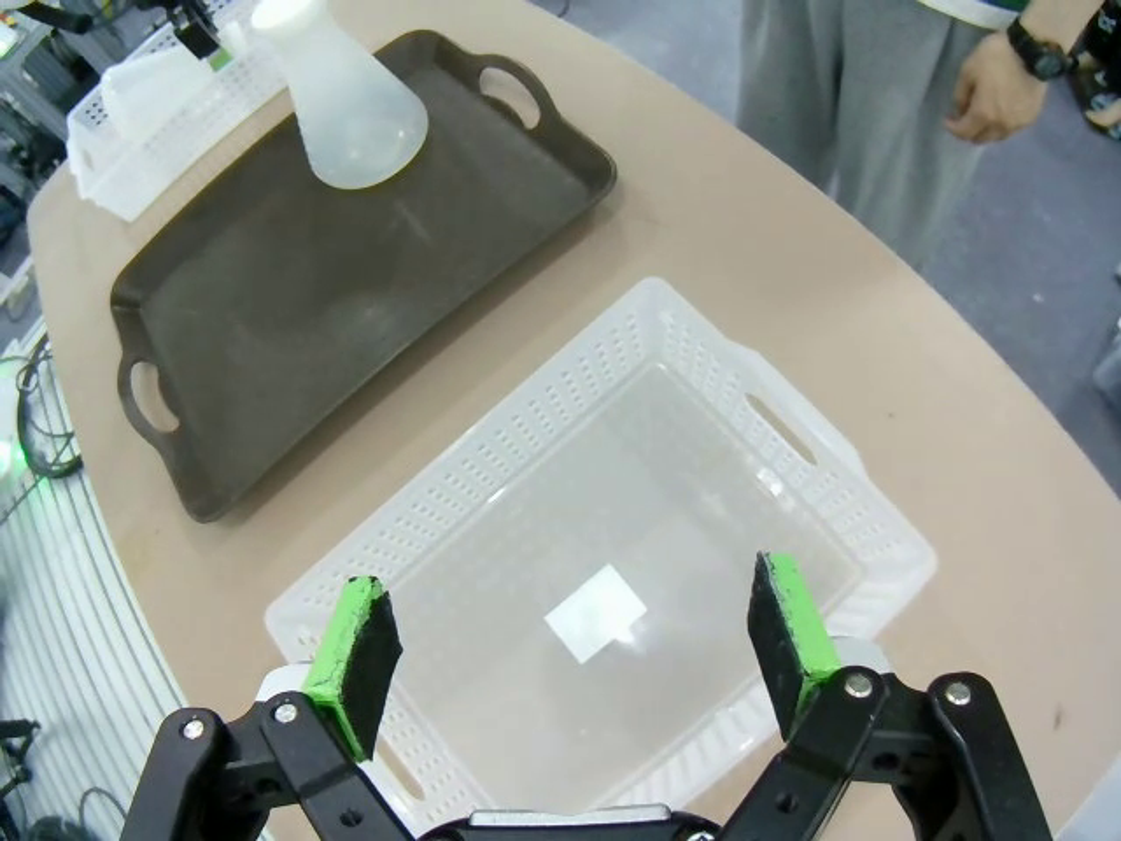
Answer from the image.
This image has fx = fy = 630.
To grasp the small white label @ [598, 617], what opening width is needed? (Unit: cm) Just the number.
5.1
